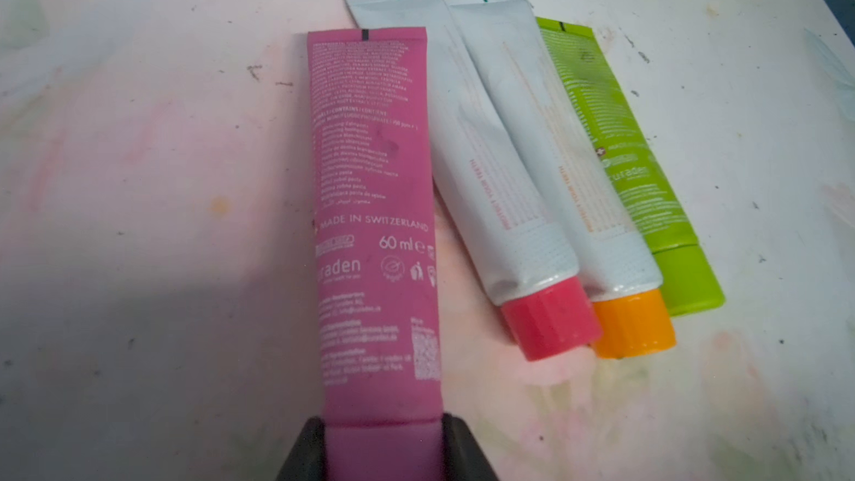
Q1. to reach the green tube at 692,291 do the jaws go right?
A1. yes

Q2. The pink tube at 375,225: lateral and vertical shift needed to align the TCP? Report lengths in centimeters. Leave out the unit. Use signs: + is right and up.
A2. (-0.3, 4.2)

Q3. At what distance from the camera does the pink tube at 375,225 appear? Report lengths in centimeters. Leave out the unit.
A3. 9.2

Q4. How much approach distance remains between the fingertips and the green tube at 692,291? Report lengths in centimeters. Leave out the unit.
A4. 4.7

